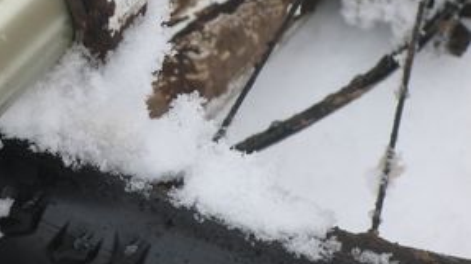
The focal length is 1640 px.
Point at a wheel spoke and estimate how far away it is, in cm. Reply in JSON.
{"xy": [340, 94], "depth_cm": 56.0}
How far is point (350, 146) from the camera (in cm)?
55.6
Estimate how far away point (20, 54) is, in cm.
38.4
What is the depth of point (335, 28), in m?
0.596
